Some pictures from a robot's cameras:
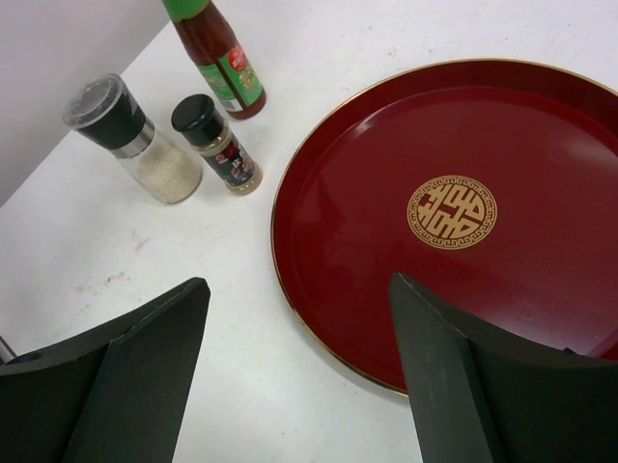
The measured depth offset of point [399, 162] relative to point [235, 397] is 4.9 centimeters.
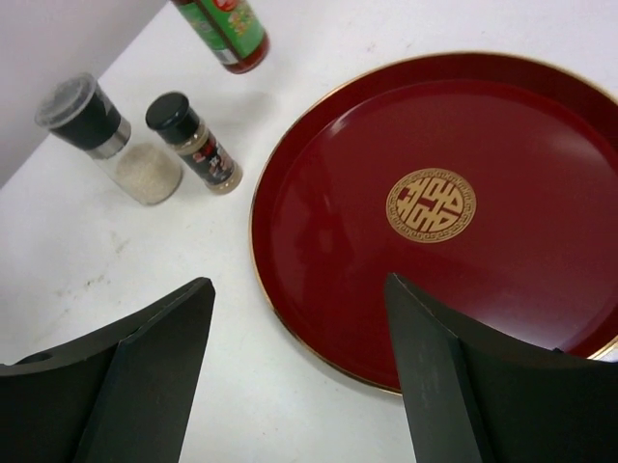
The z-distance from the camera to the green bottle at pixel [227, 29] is 31.9 centimeters.
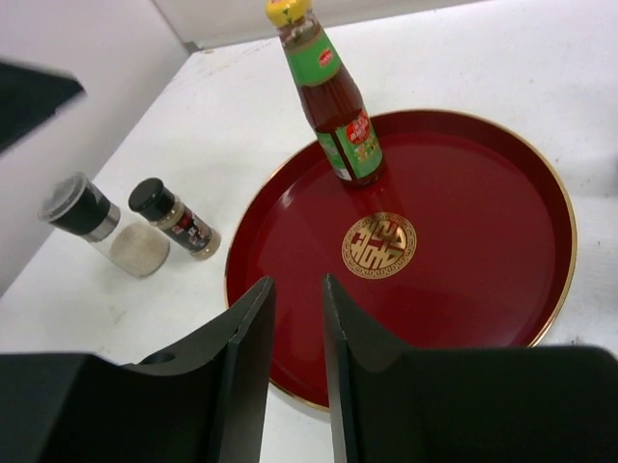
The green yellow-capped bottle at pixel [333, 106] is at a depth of 31.7 centimeters.
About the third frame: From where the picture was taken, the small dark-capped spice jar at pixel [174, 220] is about 39.1 centimeters away.
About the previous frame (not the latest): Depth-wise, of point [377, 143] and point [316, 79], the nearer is point [377, 143].
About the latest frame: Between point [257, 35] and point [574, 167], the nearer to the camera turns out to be point [574, 167].
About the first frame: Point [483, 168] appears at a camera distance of 32.2 centimeters.
